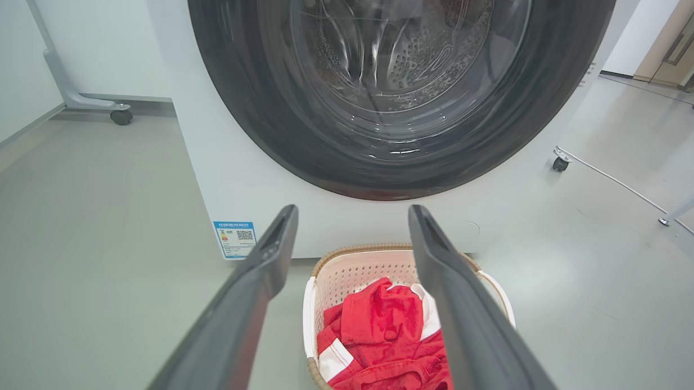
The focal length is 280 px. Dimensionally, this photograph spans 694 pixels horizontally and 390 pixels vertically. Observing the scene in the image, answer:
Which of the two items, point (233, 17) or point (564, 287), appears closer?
point (233, 17)

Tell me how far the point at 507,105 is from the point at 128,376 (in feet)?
2.44

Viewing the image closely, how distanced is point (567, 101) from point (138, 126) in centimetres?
132.6

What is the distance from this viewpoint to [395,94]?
16.97 inches

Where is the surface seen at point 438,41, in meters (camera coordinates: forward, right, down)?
(0.399, 0.134, -0.224)

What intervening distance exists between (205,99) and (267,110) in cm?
8.6

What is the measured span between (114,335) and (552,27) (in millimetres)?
842

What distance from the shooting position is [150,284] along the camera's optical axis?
55.6cm

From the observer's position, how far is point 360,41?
39.0 cm

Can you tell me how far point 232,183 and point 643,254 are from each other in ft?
3.98

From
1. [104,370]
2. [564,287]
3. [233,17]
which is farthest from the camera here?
[564,287]

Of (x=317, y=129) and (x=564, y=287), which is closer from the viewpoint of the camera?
(x=317, y=129)

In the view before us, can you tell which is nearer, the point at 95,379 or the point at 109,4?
the point at 95,379

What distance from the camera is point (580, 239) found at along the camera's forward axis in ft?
2.73

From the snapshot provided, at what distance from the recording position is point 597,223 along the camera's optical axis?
0.90 m

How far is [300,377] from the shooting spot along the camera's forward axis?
17.89 inches

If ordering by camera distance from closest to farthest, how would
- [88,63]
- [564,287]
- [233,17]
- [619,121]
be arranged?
[233,17]
[564,287]
[88,63]
[619,121]

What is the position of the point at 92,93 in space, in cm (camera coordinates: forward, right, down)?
(106.0, -100.3, -40.0)

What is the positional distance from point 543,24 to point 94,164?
45.88 inches

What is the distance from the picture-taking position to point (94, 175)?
2.629 feet

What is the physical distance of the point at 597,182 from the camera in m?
1.10

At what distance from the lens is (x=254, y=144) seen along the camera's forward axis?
0.42 m

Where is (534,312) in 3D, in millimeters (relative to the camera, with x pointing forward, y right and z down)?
(615, 445, 278)
